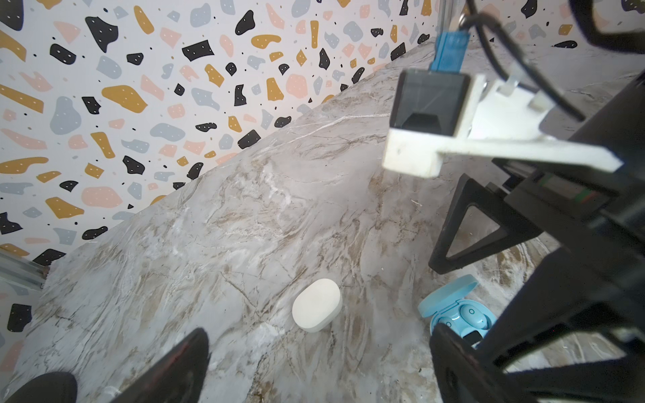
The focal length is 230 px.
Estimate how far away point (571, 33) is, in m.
0.49
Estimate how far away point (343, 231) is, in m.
0.33
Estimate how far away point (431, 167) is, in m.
0.11
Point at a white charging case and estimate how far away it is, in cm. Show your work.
Position in the image: (319, 301)
Endpoints: (303, 290), (332, 319)
Apparent span = sqrt((332 - 303)**2 + (319 - 290)**2) = 41 px
Actual span ~ 4.4 cm
Distance = focal length * actual span / apparent span = 230 * 4.4 / 41 = 24.7 cm
